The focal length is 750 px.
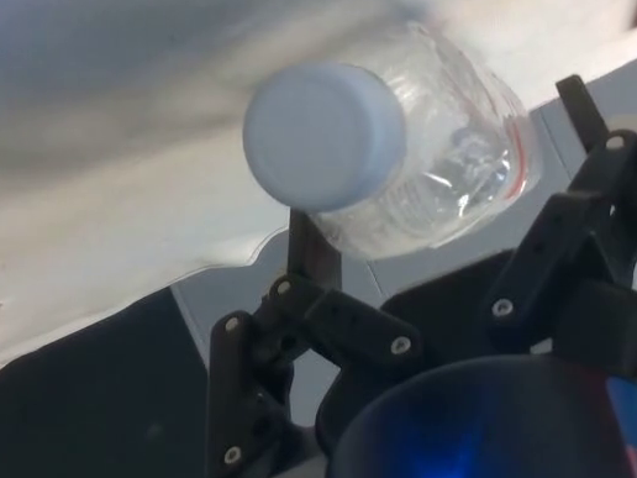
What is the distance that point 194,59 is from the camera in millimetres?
183

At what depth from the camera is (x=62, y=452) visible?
3.739 ft

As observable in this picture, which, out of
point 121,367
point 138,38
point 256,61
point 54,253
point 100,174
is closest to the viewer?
point 138,38

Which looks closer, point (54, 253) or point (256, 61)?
point (256, 61)

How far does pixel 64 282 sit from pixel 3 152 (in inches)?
12.01

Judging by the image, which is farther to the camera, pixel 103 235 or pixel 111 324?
pixel 111 324

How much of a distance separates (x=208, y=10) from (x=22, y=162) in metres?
0.077

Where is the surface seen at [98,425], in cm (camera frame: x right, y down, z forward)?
(-35.2, 29.9, 121.6)

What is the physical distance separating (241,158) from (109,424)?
3.331 feet

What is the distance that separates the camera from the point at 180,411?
1.390 meters

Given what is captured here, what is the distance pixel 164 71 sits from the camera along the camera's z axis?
182 millimetres

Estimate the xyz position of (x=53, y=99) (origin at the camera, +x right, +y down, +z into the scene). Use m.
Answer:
(-0.058, -0.031, 0.170)

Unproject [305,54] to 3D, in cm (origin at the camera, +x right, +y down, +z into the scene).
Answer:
(-0.4, -5.3, 21.7)

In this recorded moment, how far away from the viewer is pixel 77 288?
1.761 feet

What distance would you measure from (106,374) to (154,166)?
3.507ft

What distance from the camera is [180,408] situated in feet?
4.573

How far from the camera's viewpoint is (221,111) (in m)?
0.241

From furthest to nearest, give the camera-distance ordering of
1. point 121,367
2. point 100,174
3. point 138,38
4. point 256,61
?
point 121,367, point 100,174, point 256,61, point 138,38

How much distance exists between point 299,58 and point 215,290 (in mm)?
1327

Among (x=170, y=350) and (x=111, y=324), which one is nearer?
(x=111, y=324)

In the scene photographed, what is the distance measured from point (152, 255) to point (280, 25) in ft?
1.243

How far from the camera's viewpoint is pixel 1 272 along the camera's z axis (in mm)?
350

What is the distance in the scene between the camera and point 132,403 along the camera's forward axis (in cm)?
129.5
